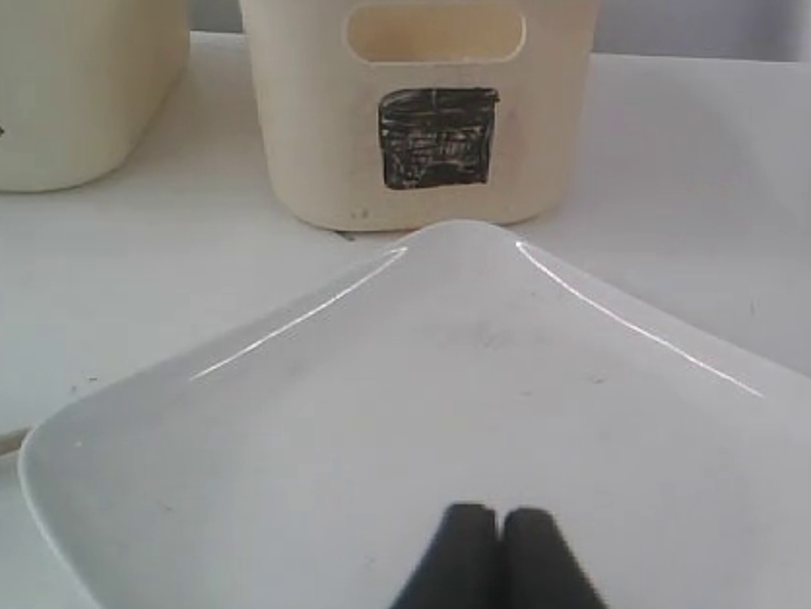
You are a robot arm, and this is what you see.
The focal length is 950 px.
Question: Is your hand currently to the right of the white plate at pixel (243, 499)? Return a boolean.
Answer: true

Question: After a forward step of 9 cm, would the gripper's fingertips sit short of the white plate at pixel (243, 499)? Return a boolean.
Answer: true

